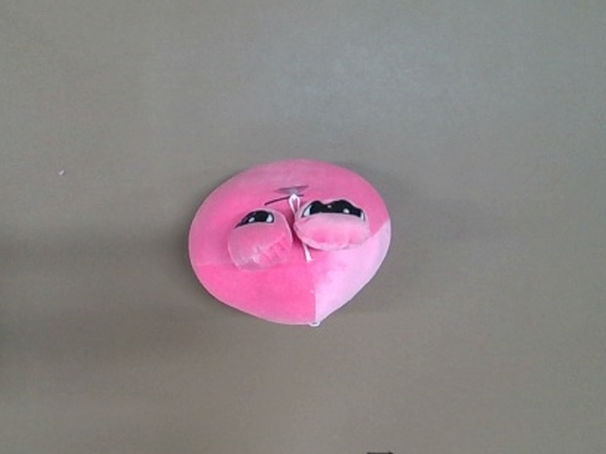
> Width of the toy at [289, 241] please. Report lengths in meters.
0.17 m
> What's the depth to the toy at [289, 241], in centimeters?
Estimated at 44 cm.
